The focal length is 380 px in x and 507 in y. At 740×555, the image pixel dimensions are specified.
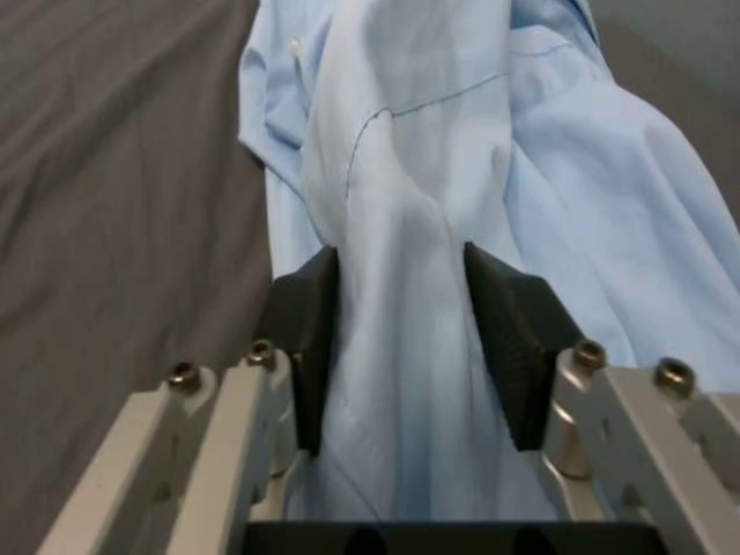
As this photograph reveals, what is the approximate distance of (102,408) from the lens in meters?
0.18

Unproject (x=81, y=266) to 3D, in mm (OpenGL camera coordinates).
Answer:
(-158, 6, -206)

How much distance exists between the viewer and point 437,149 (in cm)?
17.0

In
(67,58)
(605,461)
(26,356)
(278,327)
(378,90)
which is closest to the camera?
(605,461)

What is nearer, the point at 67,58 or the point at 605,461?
the point at 605,461

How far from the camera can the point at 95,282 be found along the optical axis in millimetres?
203

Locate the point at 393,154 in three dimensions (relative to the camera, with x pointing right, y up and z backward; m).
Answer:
(0.010, 0.035, -0.137)

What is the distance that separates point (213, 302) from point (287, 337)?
4.67 inches

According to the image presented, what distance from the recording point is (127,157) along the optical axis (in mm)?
232

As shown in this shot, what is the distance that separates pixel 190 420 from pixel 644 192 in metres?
0.19

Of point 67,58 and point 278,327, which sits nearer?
point 278,327

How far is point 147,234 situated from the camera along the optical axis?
21.4 cm

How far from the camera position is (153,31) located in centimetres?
27.5

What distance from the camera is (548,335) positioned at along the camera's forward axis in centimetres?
9.6

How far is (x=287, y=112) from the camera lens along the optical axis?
21.7 cm

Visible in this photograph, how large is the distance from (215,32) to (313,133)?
0.532ft

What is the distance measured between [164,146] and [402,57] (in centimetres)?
16.1

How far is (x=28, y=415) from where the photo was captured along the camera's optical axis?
181 mm

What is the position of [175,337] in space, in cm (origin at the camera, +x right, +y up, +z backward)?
(-10.0, -2.2, -19.5)

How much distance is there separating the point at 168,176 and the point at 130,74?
79 millimetres

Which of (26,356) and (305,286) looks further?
(26,356)

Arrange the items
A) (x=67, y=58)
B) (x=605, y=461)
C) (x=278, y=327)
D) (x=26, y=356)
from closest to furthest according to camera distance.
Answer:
(x=605, y=461) → (x=278, y=327) → (x=26, y=356) → (x=67, y=58)

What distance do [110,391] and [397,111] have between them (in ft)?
0.57
